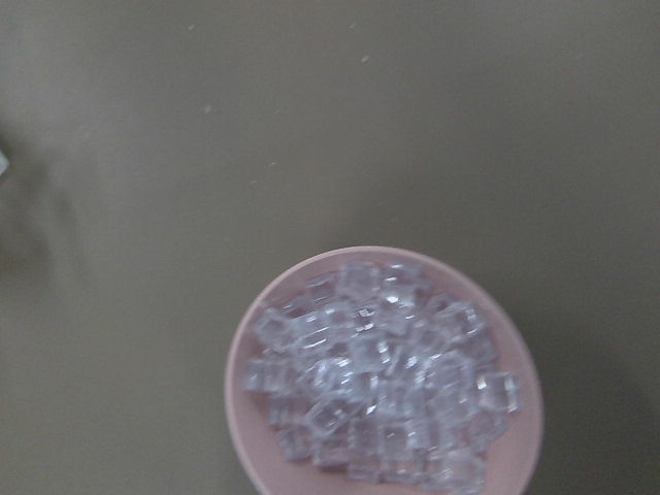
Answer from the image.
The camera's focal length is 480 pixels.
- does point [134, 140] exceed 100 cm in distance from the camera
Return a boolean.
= False
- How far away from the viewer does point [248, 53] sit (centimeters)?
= 44.5
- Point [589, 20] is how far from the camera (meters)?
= 0.391
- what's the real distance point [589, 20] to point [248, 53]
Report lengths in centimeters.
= 29.4
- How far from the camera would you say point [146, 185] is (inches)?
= 17.8
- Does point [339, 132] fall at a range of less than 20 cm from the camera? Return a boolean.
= False
